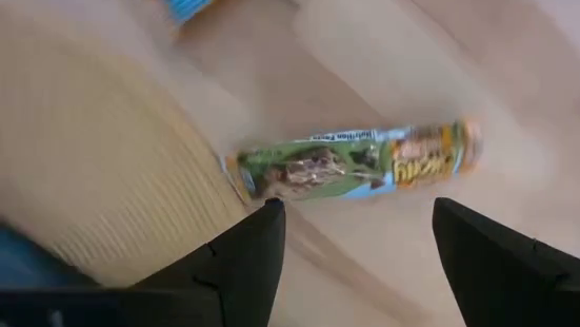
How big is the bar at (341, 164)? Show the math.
Physical span ~ 12.4 cm
Edges: (232, 174), (478, 152)
Span in pixels = sqrt((478 - 232)**2 + (174 - 152)**2) = 247 px
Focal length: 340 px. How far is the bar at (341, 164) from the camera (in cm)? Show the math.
Distance = focal length * physical span / span in pixels = 340 * 12.4 / 247 = 17.1 cm
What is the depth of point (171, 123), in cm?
18.5
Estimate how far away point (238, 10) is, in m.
0.166
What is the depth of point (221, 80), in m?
0.178
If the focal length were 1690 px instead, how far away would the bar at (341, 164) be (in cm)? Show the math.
Distance = focal length * physical span / span in pixels = 1690 * 12.4 / 247 = 84.8 cm
